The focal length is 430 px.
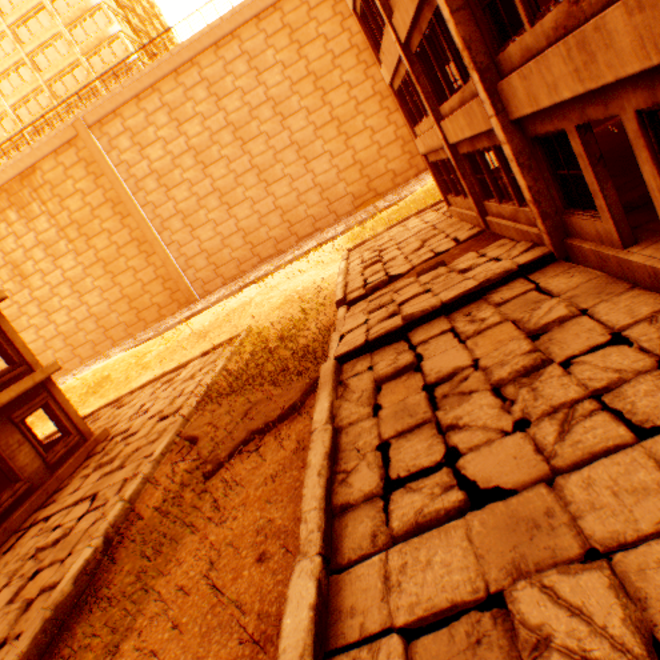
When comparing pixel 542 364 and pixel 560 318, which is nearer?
pixel 542 364

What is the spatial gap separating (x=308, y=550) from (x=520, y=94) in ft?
23.0

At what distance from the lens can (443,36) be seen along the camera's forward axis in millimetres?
8523

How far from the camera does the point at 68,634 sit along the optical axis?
7.17 meters

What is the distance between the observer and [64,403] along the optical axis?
15995 mm

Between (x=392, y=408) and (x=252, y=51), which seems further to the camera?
(x=252, y=51)

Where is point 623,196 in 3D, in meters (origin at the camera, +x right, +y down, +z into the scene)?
(5.80, -2.65, 8.15)

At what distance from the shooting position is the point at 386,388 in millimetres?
7277

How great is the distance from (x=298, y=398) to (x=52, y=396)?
1125 centimetres

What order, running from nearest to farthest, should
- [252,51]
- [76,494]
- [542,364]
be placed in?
[542,364] → [76,494] → [252,51]

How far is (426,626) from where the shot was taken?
3555mm

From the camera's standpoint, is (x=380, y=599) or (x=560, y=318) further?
(x=560, y=318)

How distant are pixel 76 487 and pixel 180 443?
4091 millimetres

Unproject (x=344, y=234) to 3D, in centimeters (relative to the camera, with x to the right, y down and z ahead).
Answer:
(99, -641, 2764)

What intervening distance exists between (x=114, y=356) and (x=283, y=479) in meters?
29.4

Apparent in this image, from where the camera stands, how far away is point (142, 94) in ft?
113

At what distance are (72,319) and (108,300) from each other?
169 inches

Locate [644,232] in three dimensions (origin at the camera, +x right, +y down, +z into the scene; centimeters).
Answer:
(485, -151, 640)

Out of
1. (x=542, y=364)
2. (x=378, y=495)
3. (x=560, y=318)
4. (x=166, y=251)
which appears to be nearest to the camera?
(x=378, y=495)

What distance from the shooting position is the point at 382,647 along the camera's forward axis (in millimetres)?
3568

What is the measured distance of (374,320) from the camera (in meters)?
10.00

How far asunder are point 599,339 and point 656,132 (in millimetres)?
2473

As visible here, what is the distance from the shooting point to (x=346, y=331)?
10.9 metres
